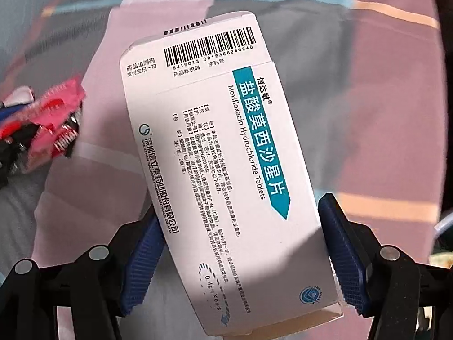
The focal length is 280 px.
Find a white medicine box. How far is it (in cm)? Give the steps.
Location: (225, 173)
Opposite edges: (153, 205), (304, 160)
Span in pixels = √((304 - 153)² + (205 - 160)²) = 158 px
Real span ≈ 5.9 cm
Distance = focal length · real span / span in pixels = 280 · 5.9 / 158 = 10.5 cm
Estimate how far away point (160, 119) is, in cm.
10.1
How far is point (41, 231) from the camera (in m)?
0.226
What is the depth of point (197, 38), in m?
0.104
